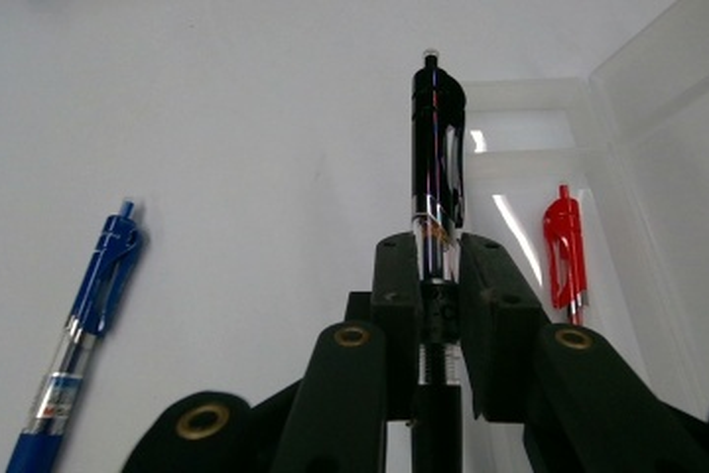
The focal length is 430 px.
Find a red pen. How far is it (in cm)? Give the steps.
Pixel: (566, 253)
Edge pixels: (548, 257), (583, 253)
Apparent size = sqrt((583 - 548)**2 + (257 - 253)**2) = 35 px
Actual size ~ 1.5 cm
Depth = focal length * actual size / apparent size = 430 * 1.5 / 35 = 18.4 cm
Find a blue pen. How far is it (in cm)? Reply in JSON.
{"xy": [85, 304], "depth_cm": 16.9}
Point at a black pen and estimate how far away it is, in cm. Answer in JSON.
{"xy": [436, 148], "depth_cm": 10.2}
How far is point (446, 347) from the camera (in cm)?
8.8
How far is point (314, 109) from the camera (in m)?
0.223
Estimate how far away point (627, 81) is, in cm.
19.2
